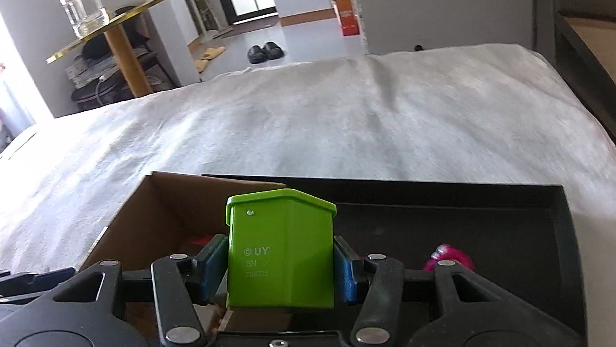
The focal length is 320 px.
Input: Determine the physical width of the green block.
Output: 1.6 inches
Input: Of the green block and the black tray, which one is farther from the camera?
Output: the black tray
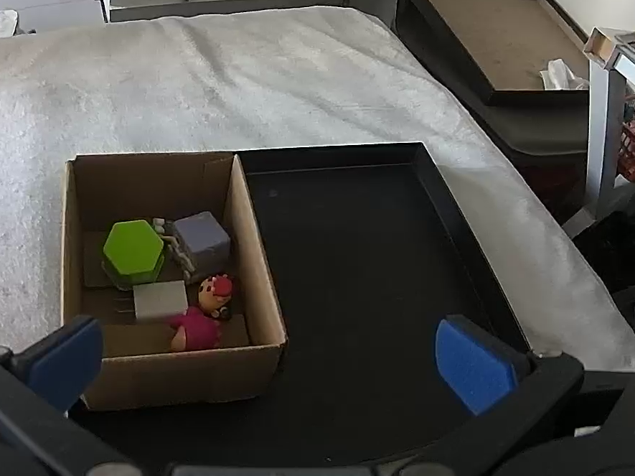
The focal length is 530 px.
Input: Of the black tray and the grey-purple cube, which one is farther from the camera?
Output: the black tray
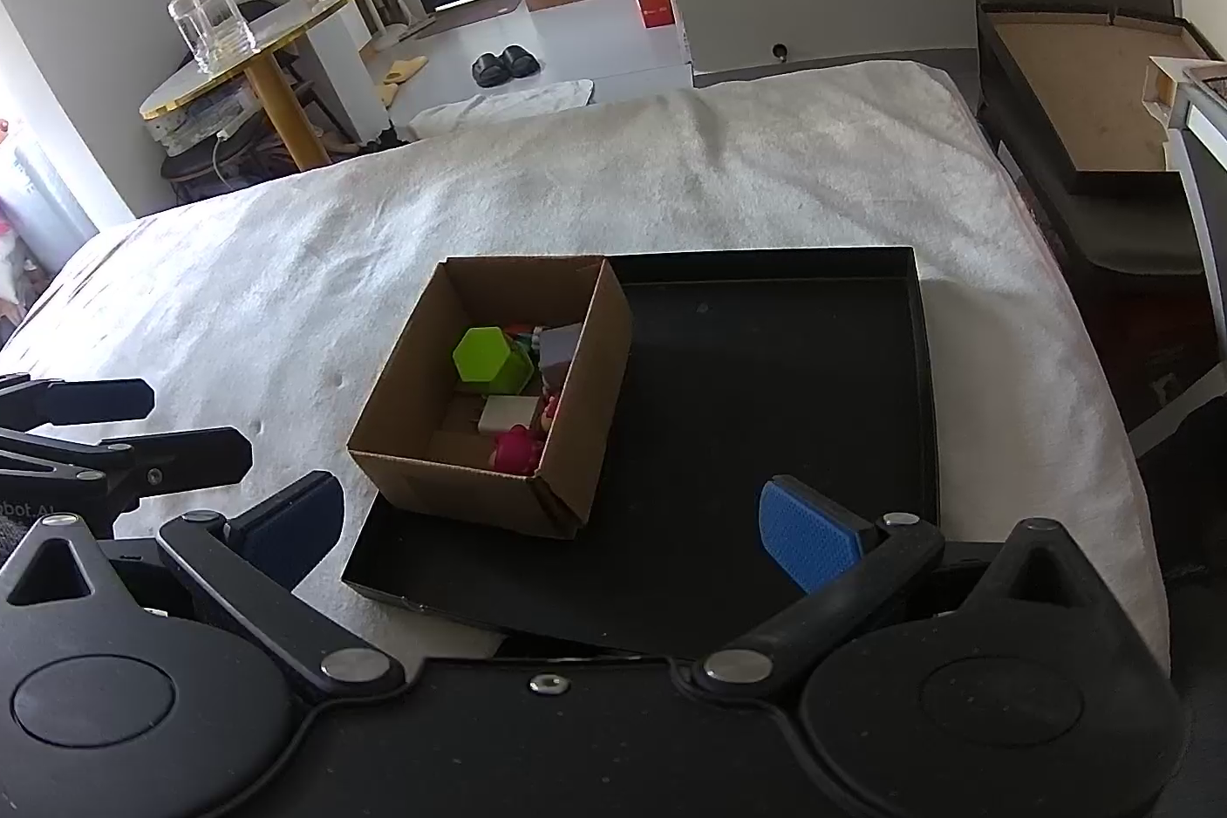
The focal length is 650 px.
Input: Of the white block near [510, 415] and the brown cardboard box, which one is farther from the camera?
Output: the white block
